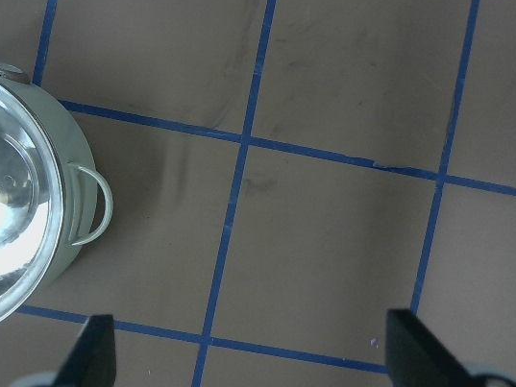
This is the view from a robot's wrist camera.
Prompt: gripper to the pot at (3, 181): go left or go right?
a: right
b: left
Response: b

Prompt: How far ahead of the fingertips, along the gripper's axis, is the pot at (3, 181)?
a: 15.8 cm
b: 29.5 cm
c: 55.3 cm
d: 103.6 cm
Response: b

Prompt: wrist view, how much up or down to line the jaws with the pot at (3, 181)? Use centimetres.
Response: 0.6 cm up

